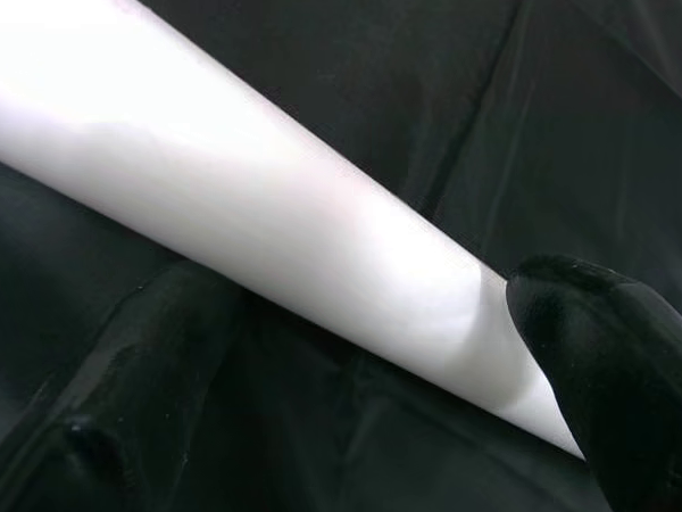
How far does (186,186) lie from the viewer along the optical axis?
0.232 feet

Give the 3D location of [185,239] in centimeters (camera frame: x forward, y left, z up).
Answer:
(7.6, 2.5, 0.3)

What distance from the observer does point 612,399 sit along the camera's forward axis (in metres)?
0.067

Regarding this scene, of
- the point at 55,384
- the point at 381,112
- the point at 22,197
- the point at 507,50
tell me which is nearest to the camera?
the point at 55,384

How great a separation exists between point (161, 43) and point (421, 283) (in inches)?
2.39

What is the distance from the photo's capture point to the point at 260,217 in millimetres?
76

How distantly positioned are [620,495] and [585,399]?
1.3cm

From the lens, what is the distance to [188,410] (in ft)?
0.229

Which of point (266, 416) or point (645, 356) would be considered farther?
point (266, 416)

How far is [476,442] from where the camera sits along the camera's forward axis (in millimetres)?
127

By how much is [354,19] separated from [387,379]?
0.319 feet

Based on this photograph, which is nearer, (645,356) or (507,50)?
(645,356)

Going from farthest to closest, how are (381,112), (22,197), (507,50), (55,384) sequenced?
(507,50) → (381,112) → (22,197) → (55,384)

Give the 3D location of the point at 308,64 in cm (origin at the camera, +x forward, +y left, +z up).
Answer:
(11.6, 0.8, 4.8)

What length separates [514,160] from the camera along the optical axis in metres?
0.161

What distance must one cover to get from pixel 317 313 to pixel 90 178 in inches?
1.80

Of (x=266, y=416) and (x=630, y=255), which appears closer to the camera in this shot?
(x=266, y=416)

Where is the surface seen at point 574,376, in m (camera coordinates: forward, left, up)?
(0.075, -0.037, -0.019)

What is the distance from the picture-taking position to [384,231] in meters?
0.088

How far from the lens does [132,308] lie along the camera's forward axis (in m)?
0.067

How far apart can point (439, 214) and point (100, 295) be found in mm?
90

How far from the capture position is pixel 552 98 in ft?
0.635
